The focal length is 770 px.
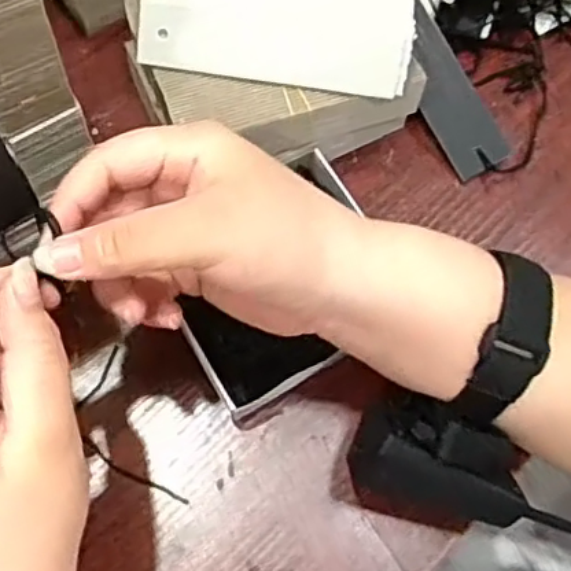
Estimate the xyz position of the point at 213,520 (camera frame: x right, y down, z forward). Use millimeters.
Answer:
(-32, 102, 369)

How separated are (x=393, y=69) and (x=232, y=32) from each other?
0.08 metres

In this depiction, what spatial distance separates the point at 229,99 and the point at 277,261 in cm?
12.6

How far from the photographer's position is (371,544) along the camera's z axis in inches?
14.45

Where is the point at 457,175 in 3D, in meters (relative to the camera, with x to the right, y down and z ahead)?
(0.097, -0.064, 0.432)

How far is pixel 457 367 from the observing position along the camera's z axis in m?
0.31

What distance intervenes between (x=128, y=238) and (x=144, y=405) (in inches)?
5.46

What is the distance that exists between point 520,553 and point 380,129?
25.6 cm

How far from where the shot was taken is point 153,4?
1.174 feet

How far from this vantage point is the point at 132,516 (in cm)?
37.0

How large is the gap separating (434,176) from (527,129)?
0.213 feet

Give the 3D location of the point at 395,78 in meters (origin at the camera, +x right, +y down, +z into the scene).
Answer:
(0.054, -0.101, 0.364)

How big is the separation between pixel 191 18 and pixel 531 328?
21.2cm

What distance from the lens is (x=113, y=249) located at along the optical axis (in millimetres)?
270

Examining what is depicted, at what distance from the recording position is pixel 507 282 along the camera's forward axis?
0.32 m

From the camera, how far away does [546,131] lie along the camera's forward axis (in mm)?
444

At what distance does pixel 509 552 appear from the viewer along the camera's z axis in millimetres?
475

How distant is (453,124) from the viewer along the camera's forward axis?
0.43m
